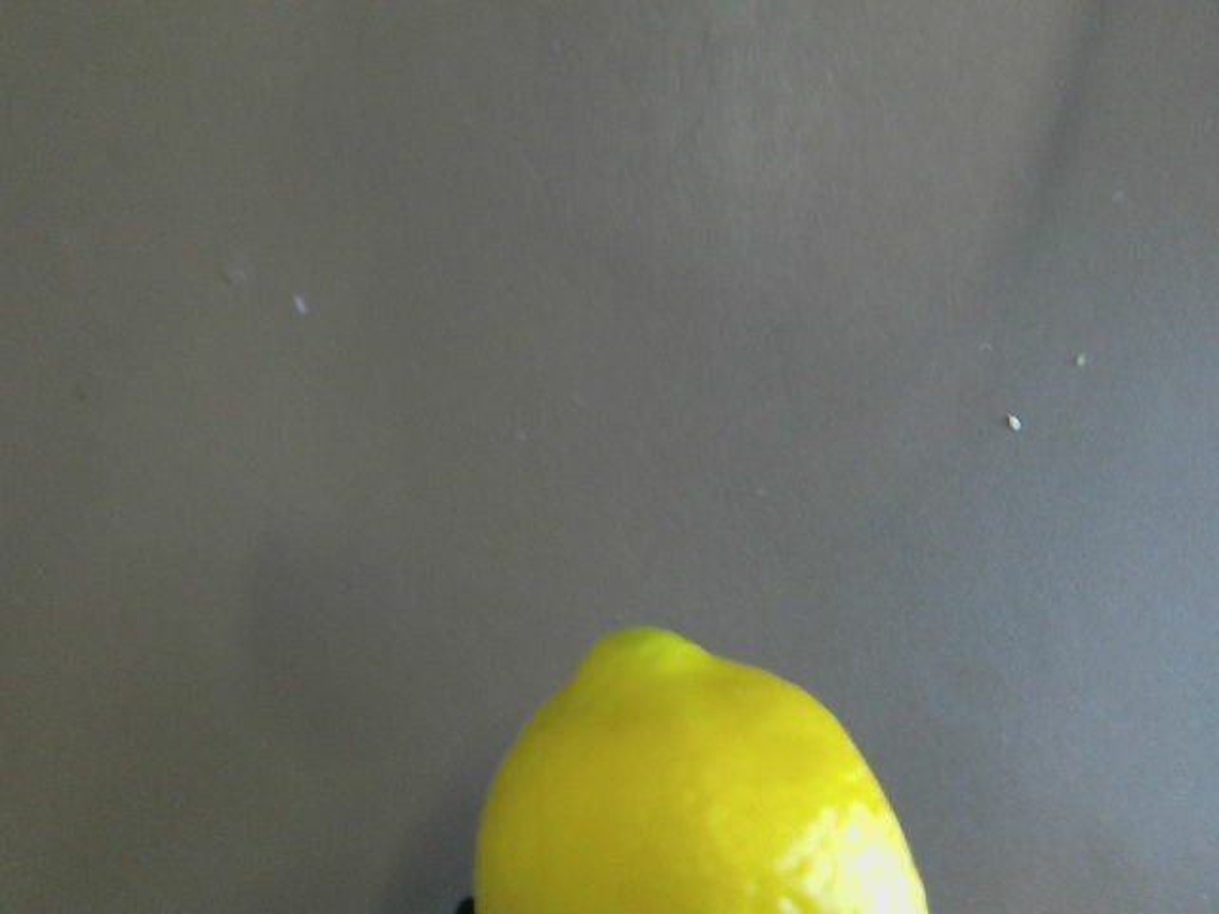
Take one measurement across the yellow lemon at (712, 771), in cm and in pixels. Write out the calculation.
Actual size ≈ 5.3 cm
Endpoints: (499, 771), (869, 771)
Size in the image = 869 − 499 = 370 px
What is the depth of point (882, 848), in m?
0.115
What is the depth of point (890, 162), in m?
0.210
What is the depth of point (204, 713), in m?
0.183
